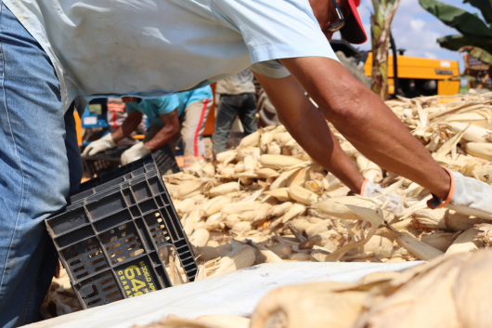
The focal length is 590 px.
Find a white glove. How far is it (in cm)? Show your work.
Position in the image: (378, 190)
Edges: (363, 184), (403, 208)
Size in pixels = sqrt((403 - 363)^2 + (208 - 184)^2) = 47 px
Actual size: about 14.6 cm
Depth = focal length * actual size / size in pixels = 590 * 14.6 / 47 = 183.3 cm
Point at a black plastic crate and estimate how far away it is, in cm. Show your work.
Position in the image: (123, 237)
Edges: (93, 306), (152, 159)
Size in pixels = sqrt((152 - 93)^2 + (306 - 159)^2) = 158 px
Actual size: about 42.0 cm
Depth = focal length * actual size / size in pixels = 590 * 42.0 / 158 = 156.8 cm
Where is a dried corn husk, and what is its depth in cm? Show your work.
Position in the image: (444, 219)
Edges: (411, 216), (481, 222)
Size in pixels = sqrt((481 - 411)^2 + (222 - 216)^2) = 70 px
Actual size: about 21.2 cm
Depth = focal length * actual size / size in pixels = 590 * 21.2 / 70 = 178.7 cm
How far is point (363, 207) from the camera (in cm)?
172.5
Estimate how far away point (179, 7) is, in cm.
154.3
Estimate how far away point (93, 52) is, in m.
1.633
